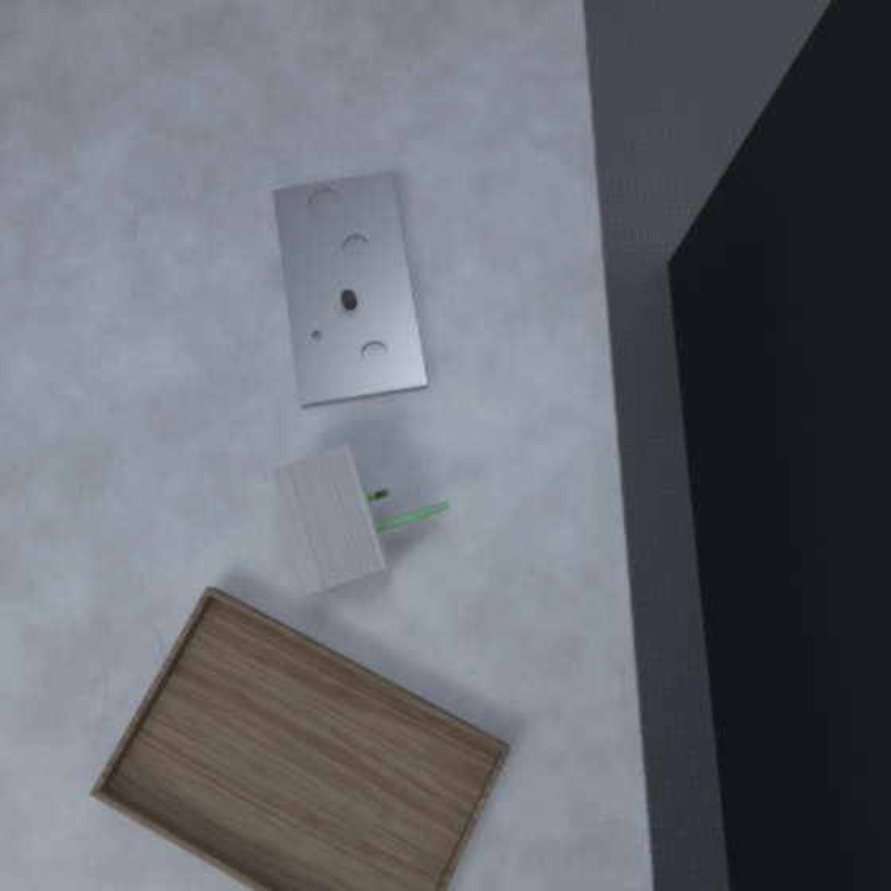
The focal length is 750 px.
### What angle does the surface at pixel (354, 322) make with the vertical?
90°

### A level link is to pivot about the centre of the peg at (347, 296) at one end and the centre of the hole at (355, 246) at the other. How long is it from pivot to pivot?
0.046 metres

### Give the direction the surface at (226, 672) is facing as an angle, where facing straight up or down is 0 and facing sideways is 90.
0°

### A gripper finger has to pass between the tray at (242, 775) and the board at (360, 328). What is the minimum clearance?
0.140 metres

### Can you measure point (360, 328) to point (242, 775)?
0.318 metres

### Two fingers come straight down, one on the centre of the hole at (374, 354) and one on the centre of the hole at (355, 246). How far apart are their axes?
0.087 metres

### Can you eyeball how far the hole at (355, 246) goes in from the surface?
0.005 metres

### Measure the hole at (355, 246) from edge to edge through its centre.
0.020 metres

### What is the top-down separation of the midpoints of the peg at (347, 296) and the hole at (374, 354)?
0.044 metres

